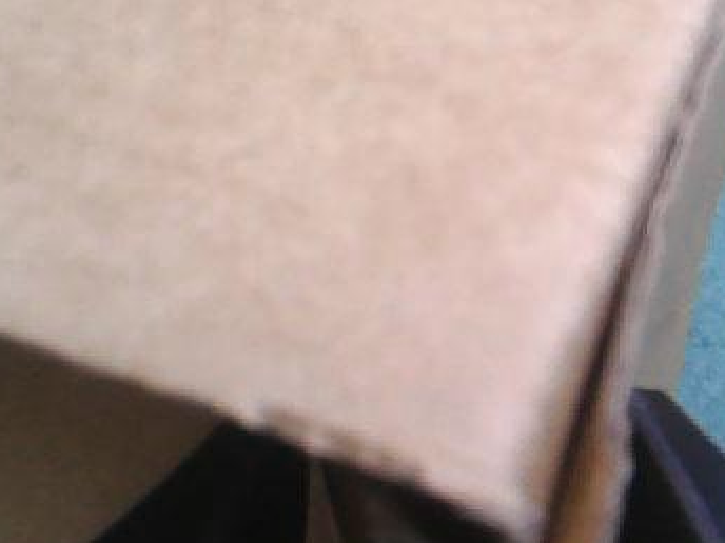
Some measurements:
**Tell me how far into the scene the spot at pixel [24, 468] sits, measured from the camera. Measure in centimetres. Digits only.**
27.0

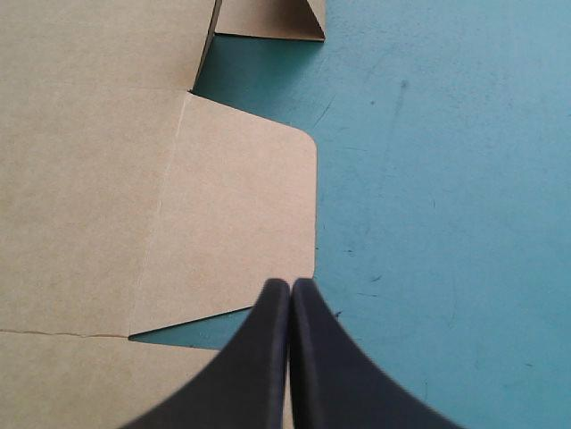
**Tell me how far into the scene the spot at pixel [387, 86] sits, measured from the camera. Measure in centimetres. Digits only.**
36.8

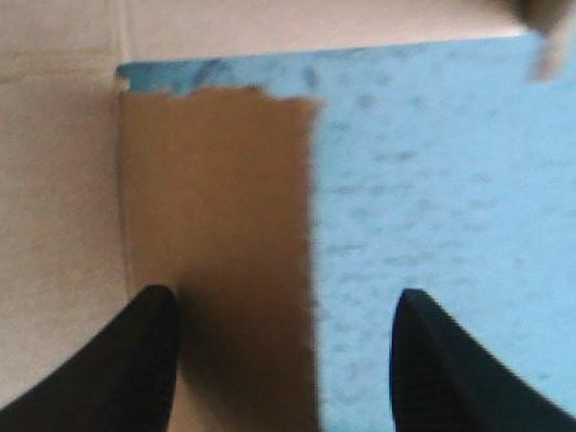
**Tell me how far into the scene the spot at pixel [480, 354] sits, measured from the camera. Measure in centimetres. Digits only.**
9.7

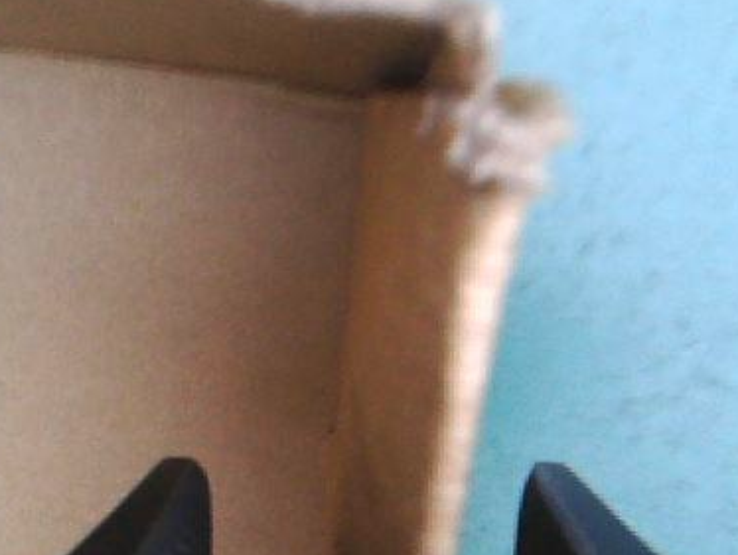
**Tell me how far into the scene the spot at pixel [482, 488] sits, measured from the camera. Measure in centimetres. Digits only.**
18.4

